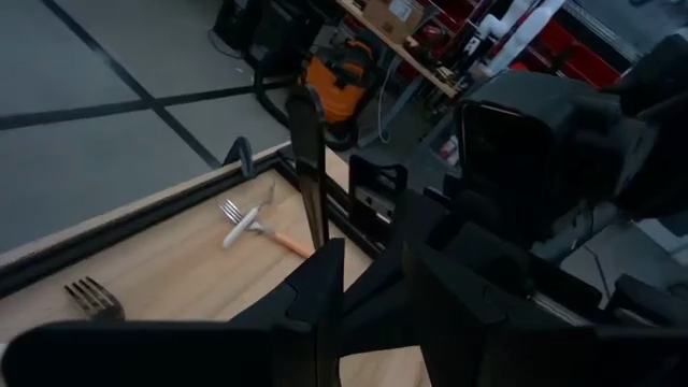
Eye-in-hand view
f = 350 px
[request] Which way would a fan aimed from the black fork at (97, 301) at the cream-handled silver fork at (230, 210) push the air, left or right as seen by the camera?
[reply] Right.
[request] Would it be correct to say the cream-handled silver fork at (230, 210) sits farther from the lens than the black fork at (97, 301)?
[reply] Yes.
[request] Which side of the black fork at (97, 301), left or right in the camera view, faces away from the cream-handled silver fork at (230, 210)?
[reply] Left.
